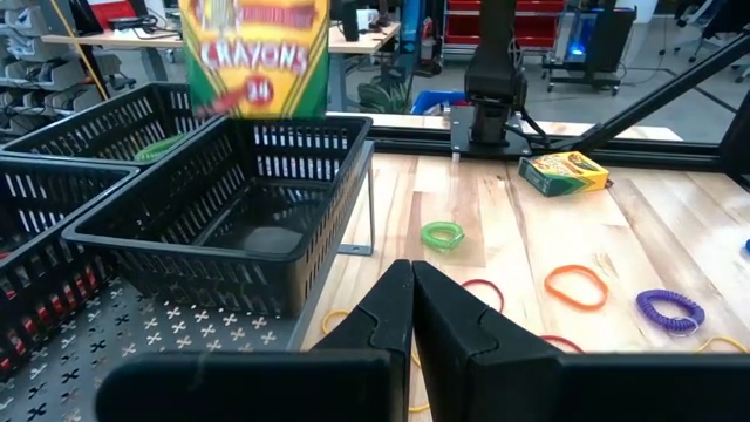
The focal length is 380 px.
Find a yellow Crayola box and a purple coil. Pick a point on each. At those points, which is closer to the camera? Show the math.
Yellow Crayola box: at (256, 40), depth ≈ 19.5 cm
Purple coil: at (677, 324), depth ≈ 34.3 cm
Compare the depths: 19.5 < 34.3
Closer to the camera: yellow Crayola box
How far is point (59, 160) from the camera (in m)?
0.22
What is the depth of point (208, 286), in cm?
18.0
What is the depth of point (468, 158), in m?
0.63
